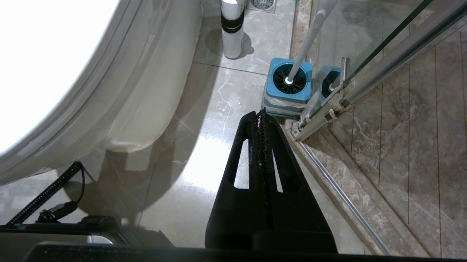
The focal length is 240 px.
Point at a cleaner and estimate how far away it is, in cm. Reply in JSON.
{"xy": [232, 16], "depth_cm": 55.2}
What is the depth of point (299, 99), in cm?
51.2
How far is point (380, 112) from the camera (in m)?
0.645
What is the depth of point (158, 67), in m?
0.491
